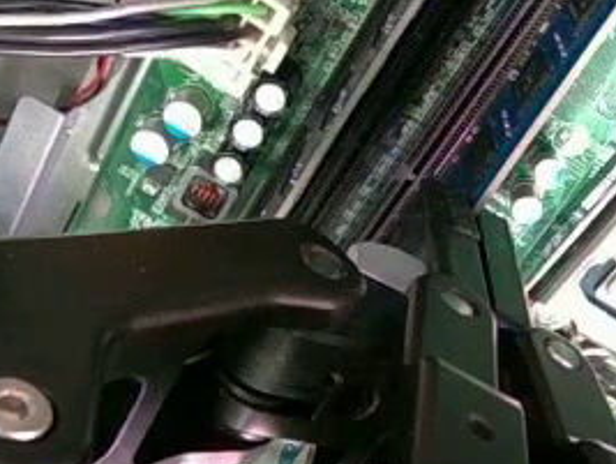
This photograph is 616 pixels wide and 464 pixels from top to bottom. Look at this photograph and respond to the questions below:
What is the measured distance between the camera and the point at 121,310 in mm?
95

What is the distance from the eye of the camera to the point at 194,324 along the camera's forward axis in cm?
10.2

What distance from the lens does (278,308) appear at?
0.110m

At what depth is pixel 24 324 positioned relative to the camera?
8.7 cm

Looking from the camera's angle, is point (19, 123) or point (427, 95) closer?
point (427, 95)

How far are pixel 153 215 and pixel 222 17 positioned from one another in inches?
2.55

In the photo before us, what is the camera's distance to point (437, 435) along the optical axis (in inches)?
3.53

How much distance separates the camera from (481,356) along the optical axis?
4.46 inches

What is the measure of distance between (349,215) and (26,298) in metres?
0.109

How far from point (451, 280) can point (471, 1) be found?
0.063 m

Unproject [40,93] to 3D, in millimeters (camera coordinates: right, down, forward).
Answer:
(-59, -30, 209)

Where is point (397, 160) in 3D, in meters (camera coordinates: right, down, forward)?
(0.018, -0.014, 0.185)

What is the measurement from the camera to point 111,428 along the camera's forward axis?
0.100 metres

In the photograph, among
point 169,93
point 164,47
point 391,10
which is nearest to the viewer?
point 164,47

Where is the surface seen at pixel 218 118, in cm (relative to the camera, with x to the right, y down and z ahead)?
(-1.8, -2.3, 19.1)

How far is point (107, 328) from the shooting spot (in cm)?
9.1

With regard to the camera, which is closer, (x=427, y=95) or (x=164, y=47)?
(x=164, y=47)

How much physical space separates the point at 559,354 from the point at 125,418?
0.063 meters

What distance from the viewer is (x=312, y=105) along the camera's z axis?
178 millimetres

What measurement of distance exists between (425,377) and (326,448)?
18 mm

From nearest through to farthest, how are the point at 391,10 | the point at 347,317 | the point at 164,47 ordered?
the point at 347,317 < the point at 164,47 < the point at 391,10
